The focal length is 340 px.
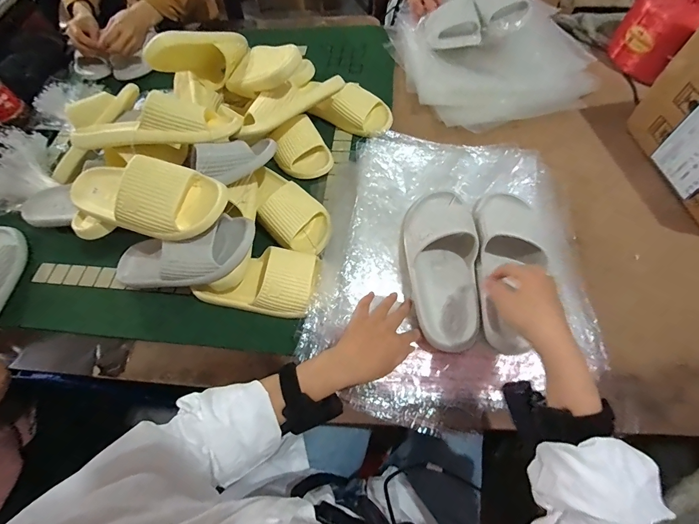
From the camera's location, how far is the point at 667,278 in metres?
0.52

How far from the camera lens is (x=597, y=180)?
0.61m

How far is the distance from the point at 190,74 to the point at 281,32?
0.31 meters

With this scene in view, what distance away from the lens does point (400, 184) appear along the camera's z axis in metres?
0.59

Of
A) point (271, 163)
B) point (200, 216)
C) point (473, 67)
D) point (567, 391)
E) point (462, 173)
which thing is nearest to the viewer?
point (567, 391)

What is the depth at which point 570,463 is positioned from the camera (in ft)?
1.00

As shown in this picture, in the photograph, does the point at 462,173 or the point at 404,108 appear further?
the point at 404,108

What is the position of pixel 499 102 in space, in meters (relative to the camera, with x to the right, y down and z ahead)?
(0.315, -0.336, 0.715)

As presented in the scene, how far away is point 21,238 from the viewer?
0.62 metres

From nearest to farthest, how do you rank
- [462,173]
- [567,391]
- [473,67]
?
[567,391] → [462,173] → [473,67]

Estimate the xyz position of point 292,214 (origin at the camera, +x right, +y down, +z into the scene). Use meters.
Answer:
(-0.097, -0.081, 0.574)

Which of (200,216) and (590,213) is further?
(590,213)

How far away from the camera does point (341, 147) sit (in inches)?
27.47

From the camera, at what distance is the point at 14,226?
0.63 m

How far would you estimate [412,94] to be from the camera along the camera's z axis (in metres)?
0.74

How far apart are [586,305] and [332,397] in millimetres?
400

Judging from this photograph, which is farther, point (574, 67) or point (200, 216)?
point (574, 67)

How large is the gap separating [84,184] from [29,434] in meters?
0.43

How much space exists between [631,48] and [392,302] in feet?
2.53

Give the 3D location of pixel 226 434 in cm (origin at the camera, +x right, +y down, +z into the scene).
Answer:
(-13.0, 18.2, 35.9)

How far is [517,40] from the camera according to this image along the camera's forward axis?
2.320 feet

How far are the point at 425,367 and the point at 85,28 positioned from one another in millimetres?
1048

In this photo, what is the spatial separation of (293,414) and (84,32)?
967mm
